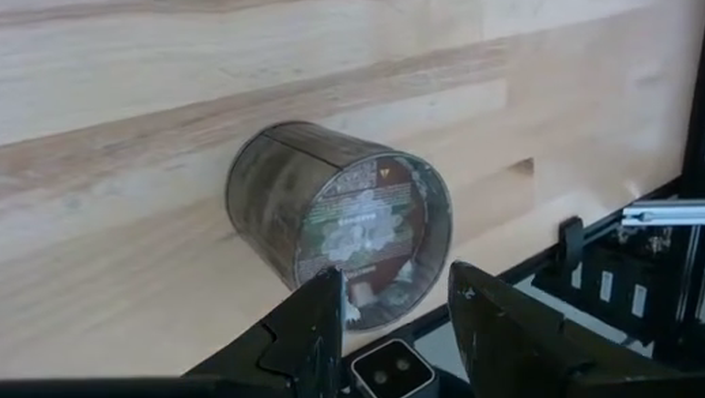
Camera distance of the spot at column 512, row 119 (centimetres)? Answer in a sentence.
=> The spot at column 512, row 119 lies at roughly 32.5 centimetres from the camera.
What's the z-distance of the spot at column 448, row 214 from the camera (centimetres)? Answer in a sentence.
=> The camera sees the spot at column 448, row 214 at a depth of 18.8 centimetres.
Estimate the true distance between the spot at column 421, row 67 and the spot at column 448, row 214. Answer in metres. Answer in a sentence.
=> The distance separating the spot at column 421, row 67 and the spot at column 448, row 214 is roughly 0.121 metres.
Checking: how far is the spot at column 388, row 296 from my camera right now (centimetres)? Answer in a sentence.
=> The camera sees the spot at column 388, row 296 at a depth of 19.2 centimetres.
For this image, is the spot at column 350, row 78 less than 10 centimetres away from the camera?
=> No
